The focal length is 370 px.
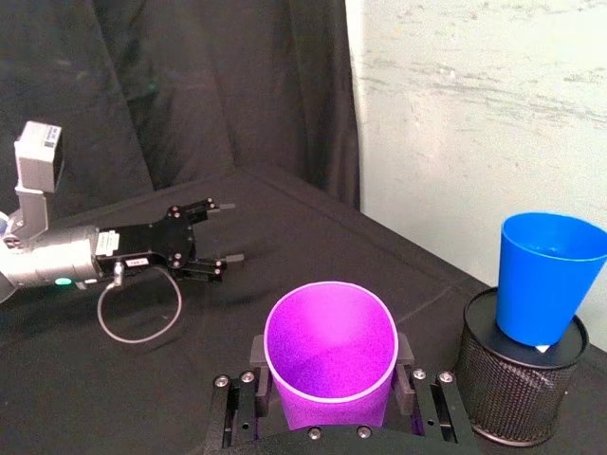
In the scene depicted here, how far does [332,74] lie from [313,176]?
25.9 centimetres

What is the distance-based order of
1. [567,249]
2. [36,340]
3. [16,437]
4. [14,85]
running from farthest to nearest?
[14,85] → [36,340] → [16,437] → [567,249]

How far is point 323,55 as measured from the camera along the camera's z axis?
0.874m

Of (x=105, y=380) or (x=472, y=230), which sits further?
(x=472, y=230)

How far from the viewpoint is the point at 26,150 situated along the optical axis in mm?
274

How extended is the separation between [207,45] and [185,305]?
1.749ft

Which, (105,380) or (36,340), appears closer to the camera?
(105,380)

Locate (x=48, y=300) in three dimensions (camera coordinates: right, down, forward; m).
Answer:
(-0.347, 0.100, 0.507)

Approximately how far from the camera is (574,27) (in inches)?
20.10

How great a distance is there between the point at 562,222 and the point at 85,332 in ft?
1.651

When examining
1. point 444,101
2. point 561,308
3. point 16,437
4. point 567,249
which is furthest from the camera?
point 444,101

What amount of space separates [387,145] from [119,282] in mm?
730

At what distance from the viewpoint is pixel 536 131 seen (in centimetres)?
60.0

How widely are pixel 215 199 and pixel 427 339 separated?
485 millimetres

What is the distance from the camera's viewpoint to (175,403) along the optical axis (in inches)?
14.09

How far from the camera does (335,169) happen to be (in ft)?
3.322

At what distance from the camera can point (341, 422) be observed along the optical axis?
0.448 ft

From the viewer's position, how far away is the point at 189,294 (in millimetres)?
495

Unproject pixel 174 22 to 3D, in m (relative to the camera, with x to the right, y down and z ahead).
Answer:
(-0.239, -0.387, 0.695)

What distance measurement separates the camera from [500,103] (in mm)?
637

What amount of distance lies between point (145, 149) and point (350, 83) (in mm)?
519

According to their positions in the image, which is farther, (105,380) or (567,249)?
(105,380)

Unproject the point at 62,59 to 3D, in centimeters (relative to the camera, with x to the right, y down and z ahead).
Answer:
(-40.7, -28.6, 62.6)
